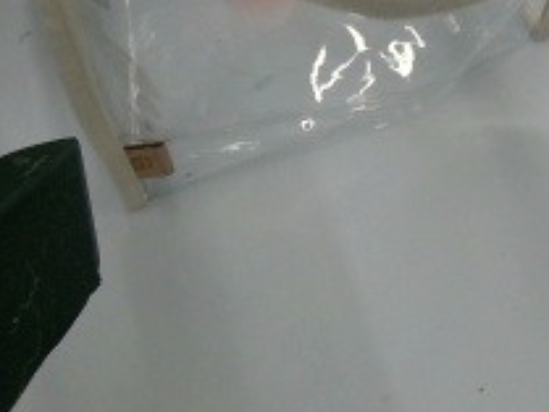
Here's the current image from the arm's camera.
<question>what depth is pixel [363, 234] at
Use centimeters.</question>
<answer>around 28.6 cm</answer>
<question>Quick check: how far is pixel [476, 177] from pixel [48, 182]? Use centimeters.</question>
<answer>around 24.8 cm</answer>
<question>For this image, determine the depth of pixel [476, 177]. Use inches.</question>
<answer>around 11.3 in</answer>
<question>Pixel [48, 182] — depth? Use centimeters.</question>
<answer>around 7.8 cm</answer>
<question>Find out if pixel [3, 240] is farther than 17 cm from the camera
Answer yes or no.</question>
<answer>no</answer>
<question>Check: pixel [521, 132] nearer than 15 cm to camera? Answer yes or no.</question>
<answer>no</answer>
